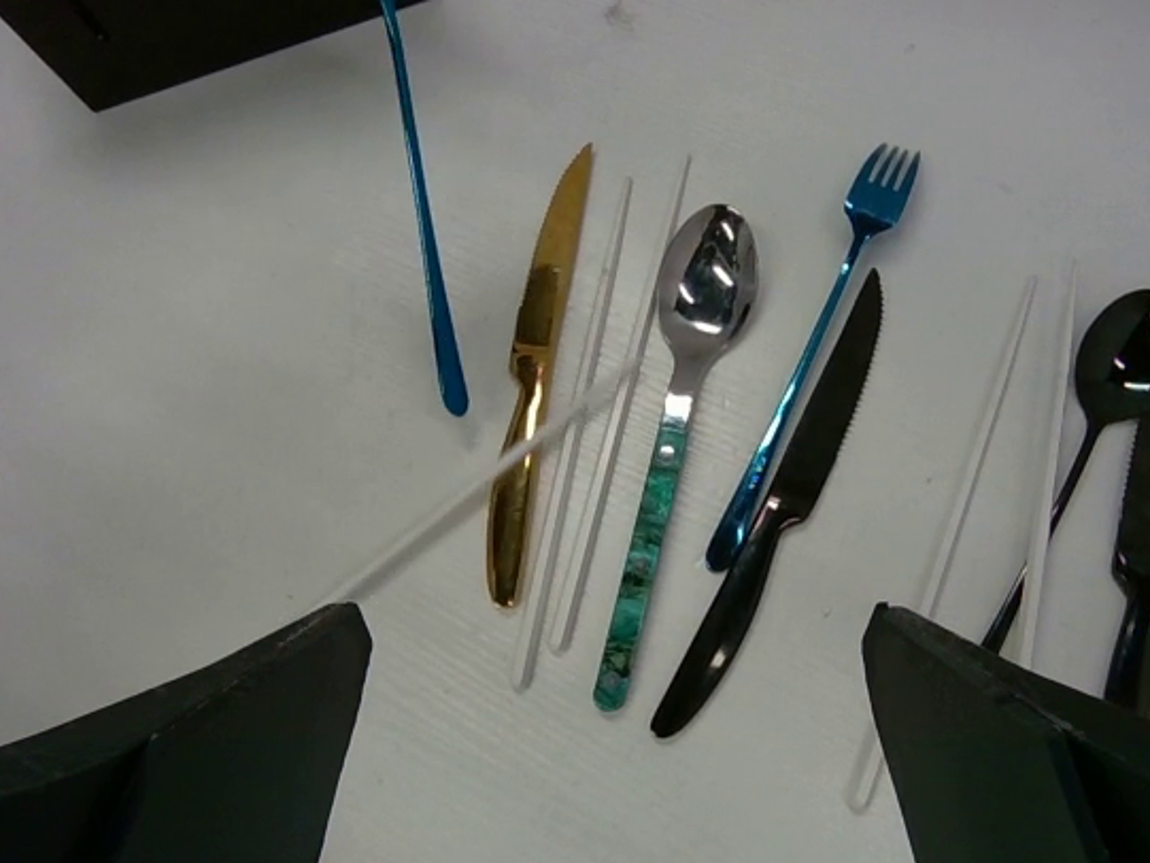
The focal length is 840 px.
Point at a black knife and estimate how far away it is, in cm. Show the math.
Position in the image: (813, 451)
Edges: (674, 734), (881, 308)
Size in the image = √((881 − 674)² + (734 − 308)²) = 474 px
Physical size ≈ 19.5 cm
Distance from the camera = focal length × physical size / size in the image = 840 × 19.5 / 474 = 34.6 cm
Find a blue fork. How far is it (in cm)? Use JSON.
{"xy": [883, 185], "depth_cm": 35.3}
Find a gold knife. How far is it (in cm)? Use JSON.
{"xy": [557, 245], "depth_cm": 37.4}
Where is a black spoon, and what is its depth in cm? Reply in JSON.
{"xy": [1123, 351], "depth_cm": 32.4}
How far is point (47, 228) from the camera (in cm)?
40.3
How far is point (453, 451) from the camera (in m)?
0.355
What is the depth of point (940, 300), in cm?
35.4
